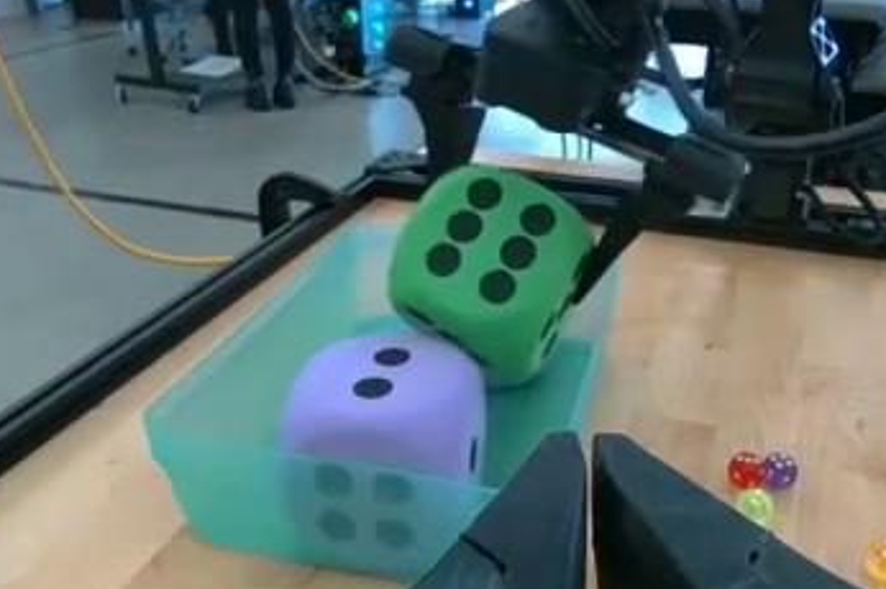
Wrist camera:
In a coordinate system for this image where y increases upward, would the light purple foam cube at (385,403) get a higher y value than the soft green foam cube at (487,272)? No
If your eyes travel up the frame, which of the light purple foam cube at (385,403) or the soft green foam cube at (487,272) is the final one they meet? The soft green foam cube
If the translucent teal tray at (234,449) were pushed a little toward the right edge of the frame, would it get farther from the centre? No
